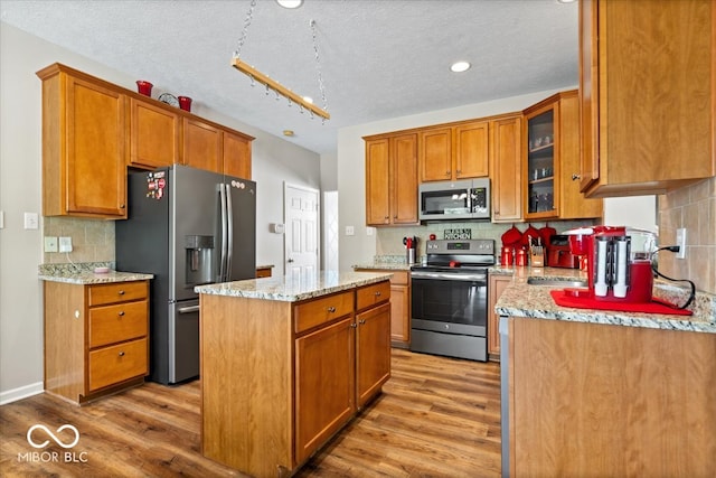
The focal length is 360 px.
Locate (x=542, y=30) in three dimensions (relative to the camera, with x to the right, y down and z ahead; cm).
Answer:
(133, -151, 263)

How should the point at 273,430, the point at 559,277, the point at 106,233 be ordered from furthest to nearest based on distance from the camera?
1. the point at 106,233
2. the point at 559,277
3. the point at 273,430

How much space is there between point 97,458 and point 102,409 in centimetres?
68

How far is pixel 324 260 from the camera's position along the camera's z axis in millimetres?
6219

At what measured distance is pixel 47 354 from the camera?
273 centimetres

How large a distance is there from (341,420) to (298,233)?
3813 millimetres

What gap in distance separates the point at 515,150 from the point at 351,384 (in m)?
2.73

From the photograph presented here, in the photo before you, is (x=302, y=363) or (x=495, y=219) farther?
(x=495, y=219)

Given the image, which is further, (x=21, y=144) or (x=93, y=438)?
(x=21, y=144)

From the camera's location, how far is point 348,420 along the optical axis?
2133 mm

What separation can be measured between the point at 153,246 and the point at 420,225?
270 cm

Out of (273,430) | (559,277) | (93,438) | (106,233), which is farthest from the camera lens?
(106,233)

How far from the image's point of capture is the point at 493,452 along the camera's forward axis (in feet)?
6.24

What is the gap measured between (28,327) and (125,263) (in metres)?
0.76

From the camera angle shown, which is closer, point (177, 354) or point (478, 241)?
point (177, 354)

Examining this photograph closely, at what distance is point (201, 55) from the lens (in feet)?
9.61

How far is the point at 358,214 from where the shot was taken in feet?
15.4

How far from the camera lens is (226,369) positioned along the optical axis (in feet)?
5.86

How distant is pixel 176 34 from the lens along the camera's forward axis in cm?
263

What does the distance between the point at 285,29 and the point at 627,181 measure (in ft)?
7.73

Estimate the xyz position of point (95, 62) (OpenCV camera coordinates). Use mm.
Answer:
(-2210, -1489, 3059)

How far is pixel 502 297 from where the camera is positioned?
156 cm

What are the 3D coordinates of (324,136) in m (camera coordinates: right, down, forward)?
(-0.47, -1.46, 5.16)
